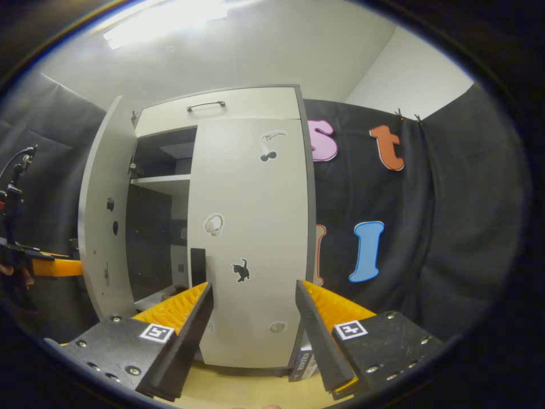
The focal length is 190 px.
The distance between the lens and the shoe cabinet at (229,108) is 0.433 meters.
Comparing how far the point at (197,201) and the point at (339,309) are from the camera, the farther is the point at (197,201).
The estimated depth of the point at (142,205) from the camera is 0.486 meters.
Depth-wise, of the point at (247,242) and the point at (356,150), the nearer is the point at (247,242).
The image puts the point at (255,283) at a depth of 0.362 meters.
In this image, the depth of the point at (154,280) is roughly 0.512 meters.
